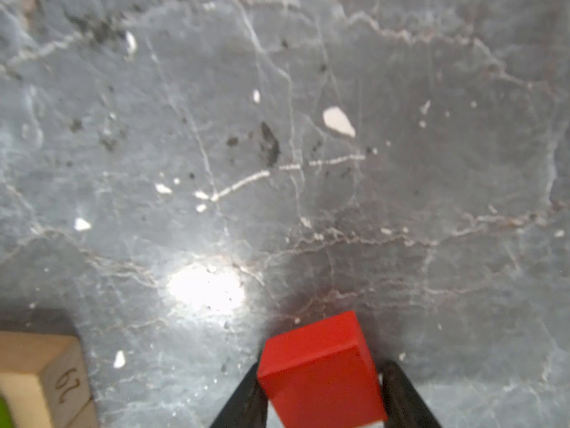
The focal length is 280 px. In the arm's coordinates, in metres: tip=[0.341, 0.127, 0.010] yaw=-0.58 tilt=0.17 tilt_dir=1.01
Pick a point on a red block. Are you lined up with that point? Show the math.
Red block: at (317, 369)
Where the gripper would land: (323, 374)
Error right in the picture ~ -0.002 m
Error up in the picture ~ 0.013 m
Picture right, in the arm's axes = (cos(yaw), sin(yaw)) = (cos(-0.58), sin(-0.58)) = (0.836, -0.548)
Picture up, in the arm's axes = (-sin(yaw), cos(yaw)) = (0.548, 0.836)
Move = error right * picture right + error up * picture up = -0.002 * (0.836, -0.548) + 0.013 * (0.548, 0.836) = (0.005, 0.012) m
Goal = tip + move = (0.341, 0.127) + (0.005, 0.012) = (0.346, 0.139) m
Length of the move = sqrt(0.005**2 + 0.012**2) = 0.013 m
Lined up (within 0.02 m)? 0.013 < 0.02, so yes
